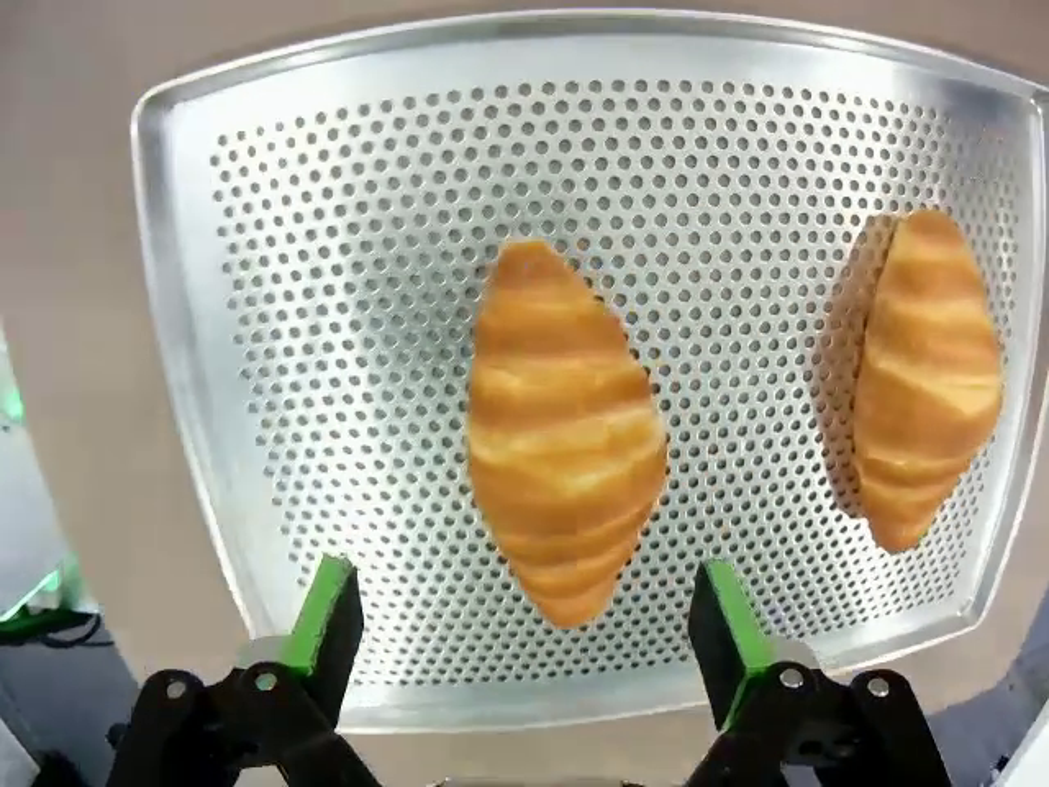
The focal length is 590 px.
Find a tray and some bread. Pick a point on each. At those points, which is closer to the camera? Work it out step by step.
Tray: pixel (330, 246), depth ~ 20.0 cm
Bread: pixel (566, 433), depth ~ 18.0 cm
Depths: 18.0 < 20.0
Closer: bread
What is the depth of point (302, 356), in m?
0.21
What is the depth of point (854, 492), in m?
0.24
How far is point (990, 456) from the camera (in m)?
0.24
